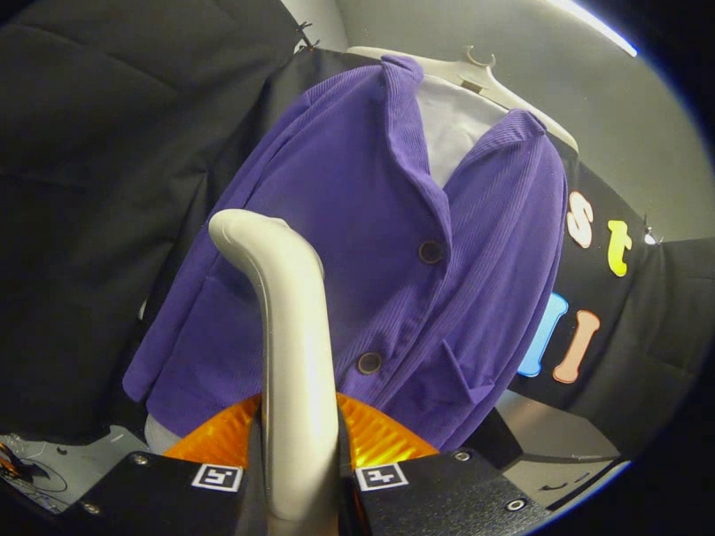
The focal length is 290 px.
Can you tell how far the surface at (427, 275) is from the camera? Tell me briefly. About 25.1 centimetres.
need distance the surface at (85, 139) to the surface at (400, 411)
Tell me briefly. About 85.3 centimetres.
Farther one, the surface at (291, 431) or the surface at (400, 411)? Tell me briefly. The surface at (400, 411), it's more distant.
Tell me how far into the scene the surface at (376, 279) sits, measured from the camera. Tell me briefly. Roughly 25.5 centimetres.
